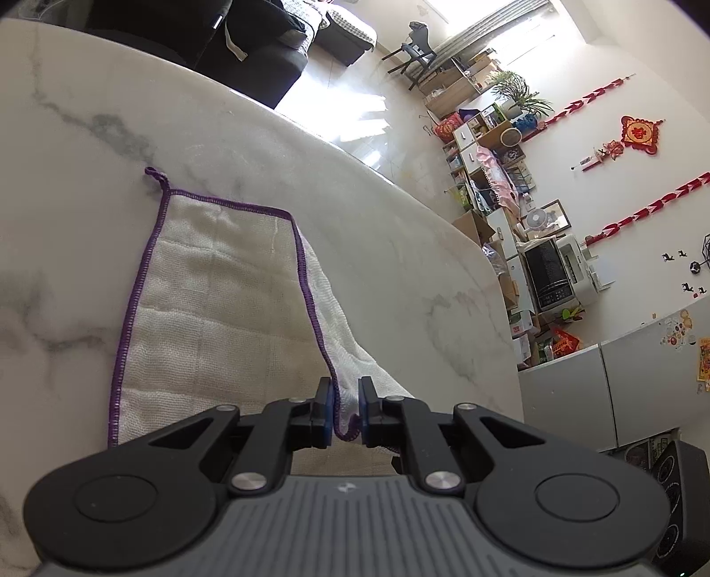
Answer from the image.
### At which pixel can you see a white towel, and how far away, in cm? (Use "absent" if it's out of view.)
(213, 310), 19.7 cm

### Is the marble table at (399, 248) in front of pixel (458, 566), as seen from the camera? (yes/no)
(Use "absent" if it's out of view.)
no

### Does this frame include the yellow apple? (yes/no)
no

